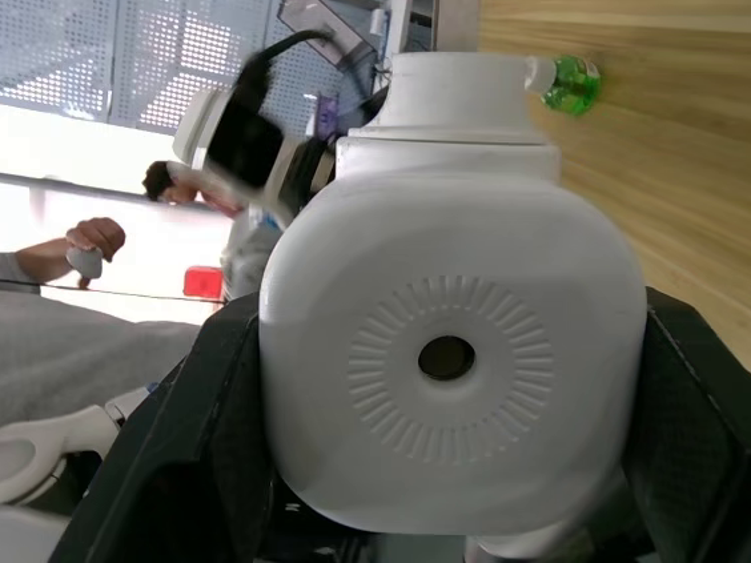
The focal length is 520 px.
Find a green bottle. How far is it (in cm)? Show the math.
Position in the image: (573, 91)
Opposite edges: (564, 111), (582, 59)
Span in the image = sqrt((582 - 564)^2 + (111 - 59)^2) = 55 px
Real span: about 4.1 cm
Depth = focal length * real span / span in the image = 520 * 4.1 / 55 = 38.8 cm
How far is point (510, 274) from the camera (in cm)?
7.1
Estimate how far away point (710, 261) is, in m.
0.303
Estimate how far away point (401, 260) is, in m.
0.070
